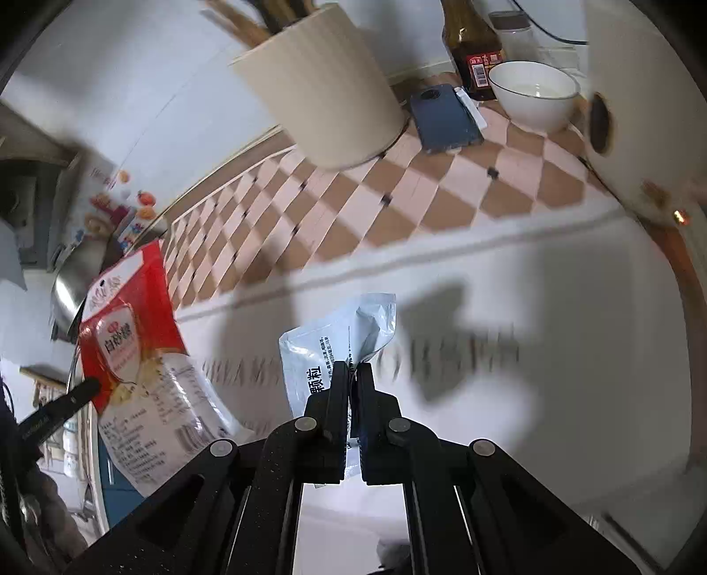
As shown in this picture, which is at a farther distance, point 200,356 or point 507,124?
point 200,356

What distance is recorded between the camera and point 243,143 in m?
0.430

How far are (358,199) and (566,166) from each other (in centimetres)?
23.5

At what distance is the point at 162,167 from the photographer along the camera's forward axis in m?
0.433

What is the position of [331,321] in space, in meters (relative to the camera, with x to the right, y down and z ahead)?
(-0.011, 0.011, 0.134)

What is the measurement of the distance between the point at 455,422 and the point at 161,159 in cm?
66.0

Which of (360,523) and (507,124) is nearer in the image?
(360,523)

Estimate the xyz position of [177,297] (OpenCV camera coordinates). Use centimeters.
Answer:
(-32.3, -0.6, 42.8)

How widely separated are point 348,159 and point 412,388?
27.1 centimetres

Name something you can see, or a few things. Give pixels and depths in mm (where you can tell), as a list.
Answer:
- small white sachet (327,350): 134 mm
- bowl (533,95)

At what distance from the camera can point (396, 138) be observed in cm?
29.8

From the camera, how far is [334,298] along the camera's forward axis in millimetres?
259

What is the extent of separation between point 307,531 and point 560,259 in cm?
32.8

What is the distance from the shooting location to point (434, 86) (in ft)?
0.999

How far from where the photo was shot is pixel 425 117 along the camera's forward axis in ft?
0.956

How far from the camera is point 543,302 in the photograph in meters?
0.169

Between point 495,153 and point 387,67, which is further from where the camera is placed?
point 387,67

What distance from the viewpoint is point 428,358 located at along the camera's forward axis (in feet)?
0.651
